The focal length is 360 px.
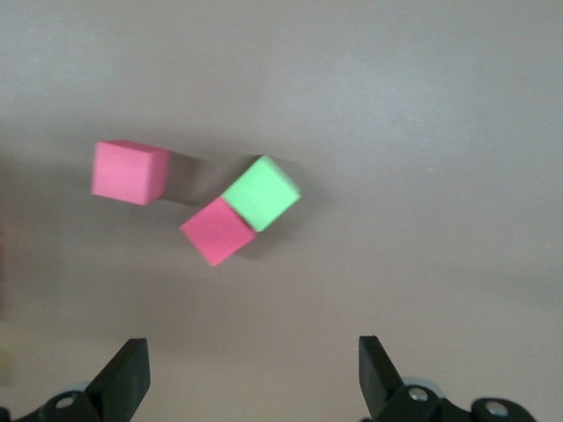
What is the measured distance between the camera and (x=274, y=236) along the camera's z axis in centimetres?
45.5

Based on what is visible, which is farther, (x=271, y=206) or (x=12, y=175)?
(x=12, y=175)

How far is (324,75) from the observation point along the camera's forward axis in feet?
1.331

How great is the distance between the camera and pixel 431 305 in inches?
18.36

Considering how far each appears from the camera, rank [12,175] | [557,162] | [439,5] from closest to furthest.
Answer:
[439,5] → [557,162] → [12,175]

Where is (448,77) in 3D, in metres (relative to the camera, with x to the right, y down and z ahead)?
(0.187, -0.150, 0.399)

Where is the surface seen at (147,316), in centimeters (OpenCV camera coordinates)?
(-18.6, 14.6, 49.3)

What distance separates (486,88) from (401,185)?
0.461ft

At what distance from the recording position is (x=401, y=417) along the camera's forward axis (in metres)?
0.094

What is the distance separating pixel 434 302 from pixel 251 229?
26.0 centimetres

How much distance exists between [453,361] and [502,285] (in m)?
0.123

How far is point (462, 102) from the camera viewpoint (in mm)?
405

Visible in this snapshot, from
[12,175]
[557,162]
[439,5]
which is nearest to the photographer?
[439,5]

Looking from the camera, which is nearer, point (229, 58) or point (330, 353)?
point (229, 58)

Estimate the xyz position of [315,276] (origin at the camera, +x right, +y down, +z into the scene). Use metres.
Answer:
(0.044, 0.085, 0.465)

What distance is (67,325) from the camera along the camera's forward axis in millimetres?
503

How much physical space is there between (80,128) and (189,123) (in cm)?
13.7

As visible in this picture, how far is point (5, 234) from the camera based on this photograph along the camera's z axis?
475mm

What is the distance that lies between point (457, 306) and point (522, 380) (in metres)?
0.149

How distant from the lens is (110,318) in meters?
0.497

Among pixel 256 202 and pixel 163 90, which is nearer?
pixel 256 202

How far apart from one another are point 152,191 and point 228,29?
0.665ft

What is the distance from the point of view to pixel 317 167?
1.416 ft
